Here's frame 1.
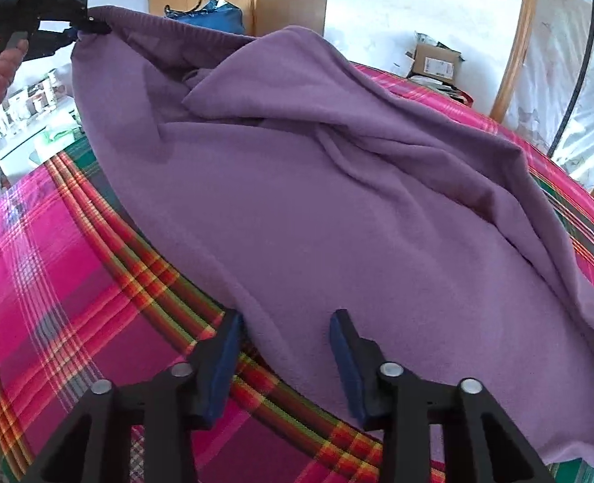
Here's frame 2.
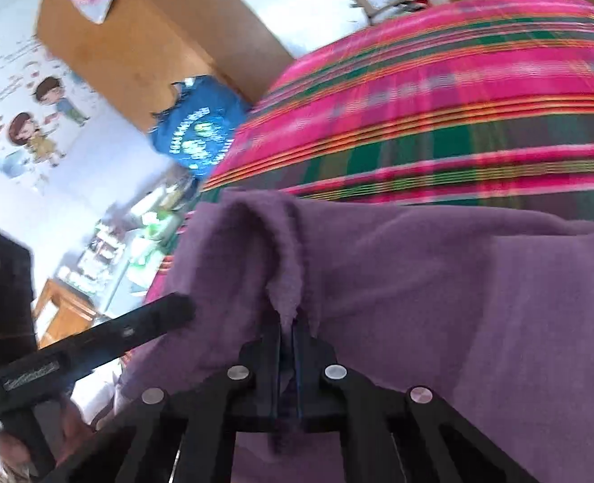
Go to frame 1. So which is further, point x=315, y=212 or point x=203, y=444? Point x=315, y=212
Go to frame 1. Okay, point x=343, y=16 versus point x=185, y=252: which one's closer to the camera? Point x=185, y=252
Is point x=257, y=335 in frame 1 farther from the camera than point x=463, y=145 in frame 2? No
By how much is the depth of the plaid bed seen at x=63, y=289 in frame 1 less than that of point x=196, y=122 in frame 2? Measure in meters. 0.60 m
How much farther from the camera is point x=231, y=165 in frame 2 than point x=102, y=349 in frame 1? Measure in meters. 0.29 m
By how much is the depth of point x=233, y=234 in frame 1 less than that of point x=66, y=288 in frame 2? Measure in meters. 0.85 m
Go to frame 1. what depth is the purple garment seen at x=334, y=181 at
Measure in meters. 0.18 m
